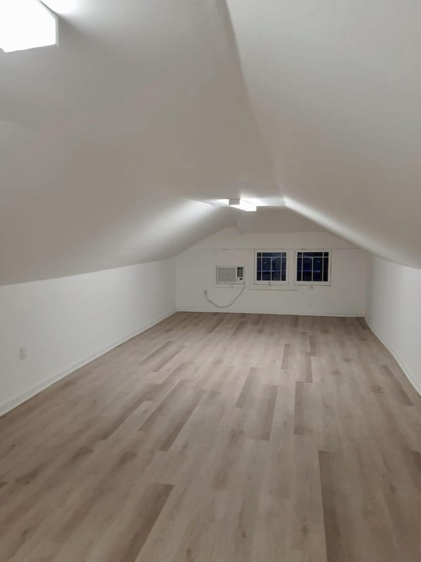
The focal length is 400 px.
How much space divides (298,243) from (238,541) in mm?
6661

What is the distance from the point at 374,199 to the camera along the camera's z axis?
2.05 metres

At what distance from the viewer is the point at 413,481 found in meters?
2.66

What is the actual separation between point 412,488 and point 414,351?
216 centimetres

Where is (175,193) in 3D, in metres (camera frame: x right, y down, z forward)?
(-0.33, -0.84, 3.80)

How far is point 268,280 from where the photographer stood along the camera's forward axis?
846 cm

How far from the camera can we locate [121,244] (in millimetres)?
4664

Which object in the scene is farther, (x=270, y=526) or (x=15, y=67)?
(x=270, y=526)

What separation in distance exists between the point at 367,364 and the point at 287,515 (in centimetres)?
322

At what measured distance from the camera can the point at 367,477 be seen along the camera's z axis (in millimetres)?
2713

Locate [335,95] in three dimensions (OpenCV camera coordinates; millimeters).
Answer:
(319, -475, 1017)

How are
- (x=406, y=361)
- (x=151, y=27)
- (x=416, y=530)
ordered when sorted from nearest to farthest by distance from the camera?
1. (x=151, y=27)
2. (x=416, y=530)
3. (x=406, y=361)

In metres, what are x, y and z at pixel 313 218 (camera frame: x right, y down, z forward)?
(1.51, -0.92, 5.84)

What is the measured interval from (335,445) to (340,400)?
0.93 metres

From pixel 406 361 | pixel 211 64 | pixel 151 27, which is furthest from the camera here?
pixel 406 361

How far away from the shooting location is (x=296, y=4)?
0.69 meters

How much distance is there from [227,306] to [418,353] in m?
4.76

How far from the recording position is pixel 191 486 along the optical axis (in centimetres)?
261

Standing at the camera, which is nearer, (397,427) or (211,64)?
(211,64)

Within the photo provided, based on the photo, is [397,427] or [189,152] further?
[397,427]

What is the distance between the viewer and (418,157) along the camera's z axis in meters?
1.16

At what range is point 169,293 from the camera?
848 cm

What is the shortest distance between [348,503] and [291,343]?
378 centimetres
